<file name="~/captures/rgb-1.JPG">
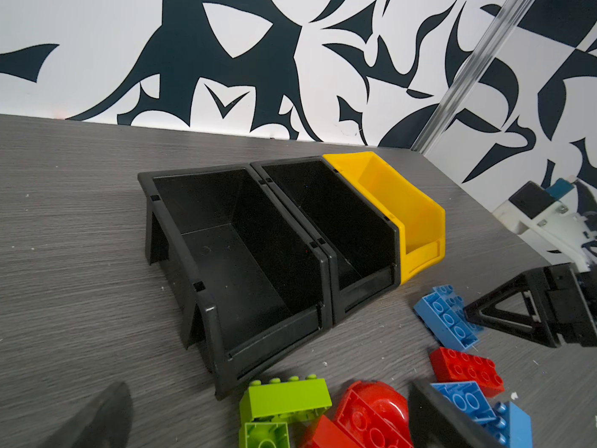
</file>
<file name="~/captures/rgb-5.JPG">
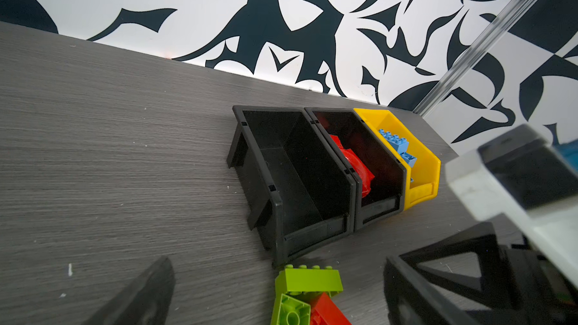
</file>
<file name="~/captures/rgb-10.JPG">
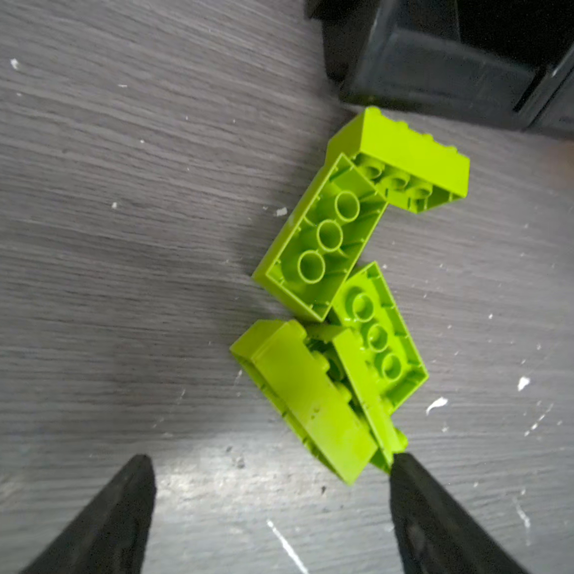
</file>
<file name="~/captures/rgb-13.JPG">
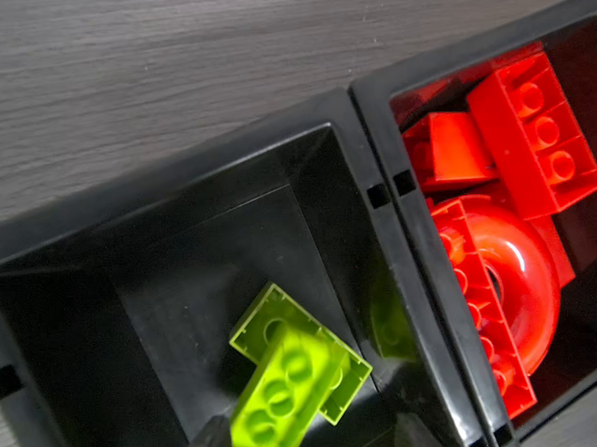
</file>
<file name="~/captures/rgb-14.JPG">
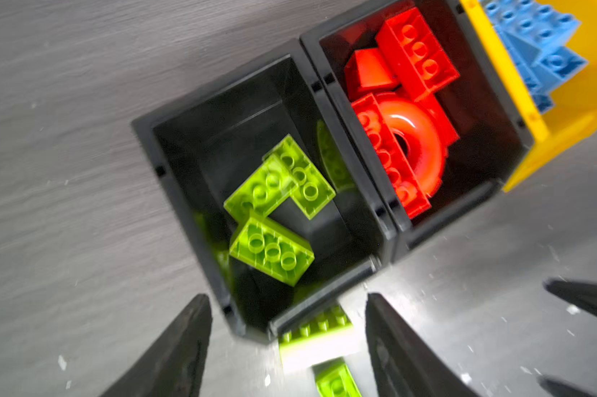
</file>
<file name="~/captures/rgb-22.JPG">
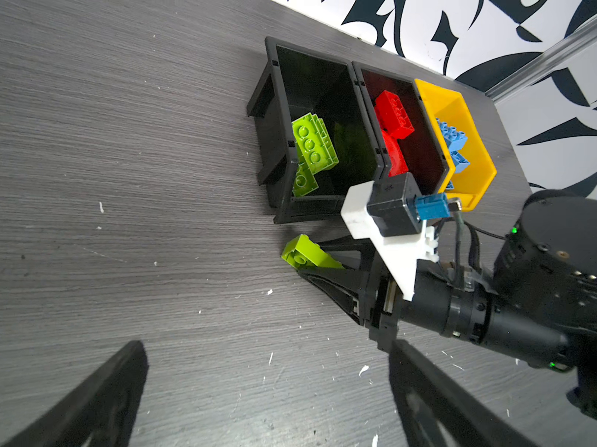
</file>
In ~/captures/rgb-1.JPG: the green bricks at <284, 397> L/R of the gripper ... Right.
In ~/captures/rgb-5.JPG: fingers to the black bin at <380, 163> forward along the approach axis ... 24.9 centimeters.
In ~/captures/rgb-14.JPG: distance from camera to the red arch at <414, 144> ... 20.7 centimeters.
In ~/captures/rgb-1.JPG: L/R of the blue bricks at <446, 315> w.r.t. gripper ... Right.
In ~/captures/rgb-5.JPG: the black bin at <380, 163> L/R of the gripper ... Right.
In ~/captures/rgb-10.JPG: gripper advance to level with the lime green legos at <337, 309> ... 7.1 centimeters.
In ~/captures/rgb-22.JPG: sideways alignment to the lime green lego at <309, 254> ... 4.8 centimeters to the right.
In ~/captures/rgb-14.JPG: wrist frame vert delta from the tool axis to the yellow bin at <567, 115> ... 3.0 centimeters up.
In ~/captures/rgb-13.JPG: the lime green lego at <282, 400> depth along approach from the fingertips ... 3.1 centimeters.
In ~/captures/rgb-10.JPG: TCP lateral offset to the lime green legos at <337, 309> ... 3.4 centimeters to the right.
